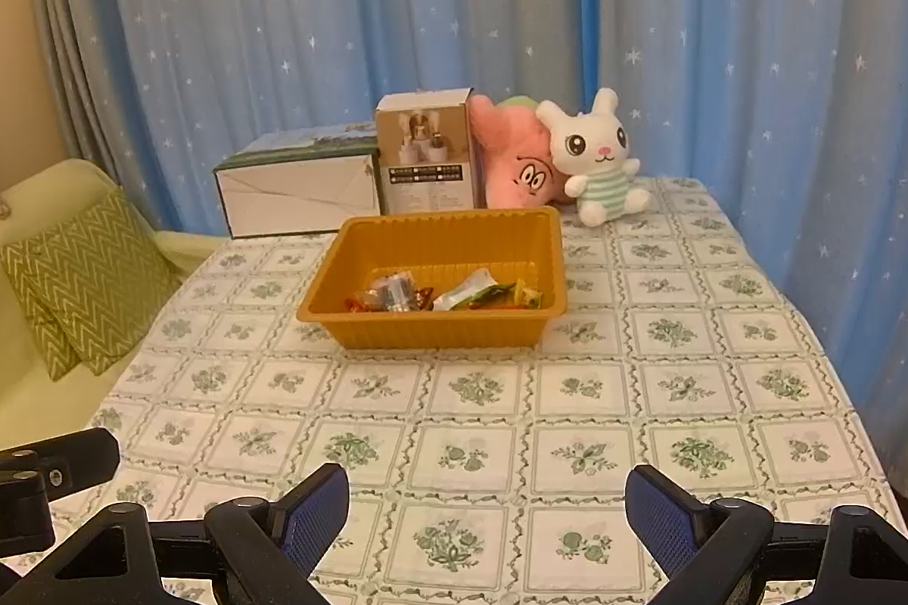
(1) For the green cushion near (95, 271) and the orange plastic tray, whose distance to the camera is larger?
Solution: Of the green cushion near (95, 271) and the orange plastic tray, the one sitting further away is the green cushion.
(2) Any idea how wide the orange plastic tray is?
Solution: The estimated width of the orange plastic tray is 27.1 cm.
